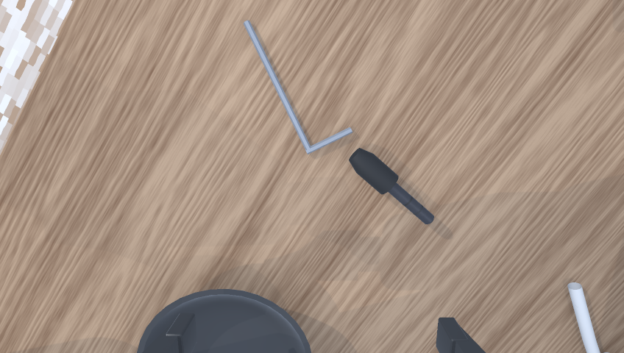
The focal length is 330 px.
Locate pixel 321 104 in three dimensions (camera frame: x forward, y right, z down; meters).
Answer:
(0.165, 0.005, -0.036)

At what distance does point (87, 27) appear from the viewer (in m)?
0.155

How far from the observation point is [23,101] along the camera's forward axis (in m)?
0.980

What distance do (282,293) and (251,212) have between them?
0.051m

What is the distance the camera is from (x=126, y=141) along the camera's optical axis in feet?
0.544

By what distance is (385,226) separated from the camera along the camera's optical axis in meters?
0.179

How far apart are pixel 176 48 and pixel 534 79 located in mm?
178

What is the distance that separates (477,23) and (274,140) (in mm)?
114

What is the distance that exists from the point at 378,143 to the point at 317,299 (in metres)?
0.094

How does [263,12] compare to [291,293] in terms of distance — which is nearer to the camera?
[263,12]

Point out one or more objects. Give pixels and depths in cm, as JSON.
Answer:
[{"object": "hex key", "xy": [285, 100], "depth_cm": 16.2}, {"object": "plug", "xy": [386, 182], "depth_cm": 16.1}]

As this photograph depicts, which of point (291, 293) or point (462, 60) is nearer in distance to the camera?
point (462, 60)

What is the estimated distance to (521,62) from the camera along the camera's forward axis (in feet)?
0.538

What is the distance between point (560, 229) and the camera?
7.19 inches

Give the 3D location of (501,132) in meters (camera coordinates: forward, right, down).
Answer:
(0.171, 0.098, -0.023)

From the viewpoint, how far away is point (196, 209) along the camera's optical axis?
174 mm

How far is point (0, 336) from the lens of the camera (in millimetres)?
185
